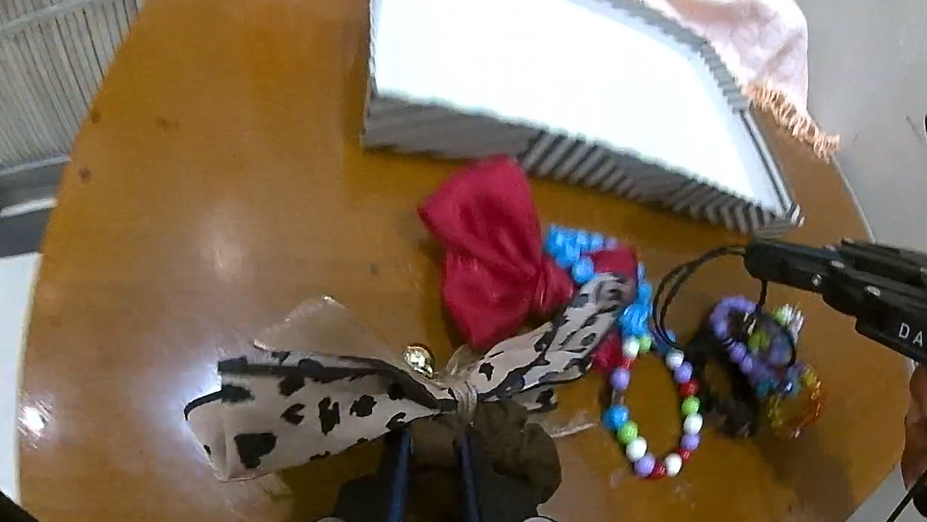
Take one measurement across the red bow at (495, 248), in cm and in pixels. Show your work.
Real size ≈ 4.5 cm
Edges: (442, 273), (540, 228)
Apparent size = √((540 - 442)² + (273 - 228)²) = 108 px
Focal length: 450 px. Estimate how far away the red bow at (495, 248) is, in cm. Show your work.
Depth = focal length × real size / apparent size = 450 × 4.5 / 108 = 18.8 cm
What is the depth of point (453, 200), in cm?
17.3
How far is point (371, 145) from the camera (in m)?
0.198
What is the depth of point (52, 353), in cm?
13.5
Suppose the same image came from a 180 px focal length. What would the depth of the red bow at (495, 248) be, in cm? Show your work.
Depth = focal length × real size / apparent size = 180 × 4.5 / 108 = 7.5 cm
